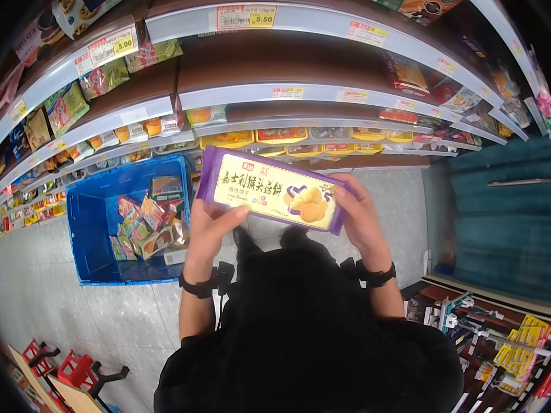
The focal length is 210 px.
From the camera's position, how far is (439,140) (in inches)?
32.81

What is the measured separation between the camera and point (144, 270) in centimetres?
78.9

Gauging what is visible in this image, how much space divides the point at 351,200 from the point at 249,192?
14.2 cm

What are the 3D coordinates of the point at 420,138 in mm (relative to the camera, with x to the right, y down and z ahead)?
(690, -334, 805)

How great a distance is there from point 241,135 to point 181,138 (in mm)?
226

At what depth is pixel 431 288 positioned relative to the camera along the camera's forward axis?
1.543 meters

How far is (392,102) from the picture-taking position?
0.438 metres

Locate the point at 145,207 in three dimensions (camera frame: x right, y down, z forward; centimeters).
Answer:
(-53.0, 0.2, 74.8)

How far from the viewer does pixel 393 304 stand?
340 millimetres

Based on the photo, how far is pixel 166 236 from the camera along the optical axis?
782 millimetres

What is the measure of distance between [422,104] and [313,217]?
501mm

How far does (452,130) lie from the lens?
2.490 ft

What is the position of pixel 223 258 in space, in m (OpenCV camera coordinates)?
(-0.350, 0.344, 1.368)

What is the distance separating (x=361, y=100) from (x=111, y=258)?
1191mm

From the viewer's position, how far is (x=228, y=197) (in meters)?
0.291

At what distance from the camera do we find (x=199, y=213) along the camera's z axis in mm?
300

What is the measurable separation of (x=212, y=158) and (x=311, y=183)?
0.143 m
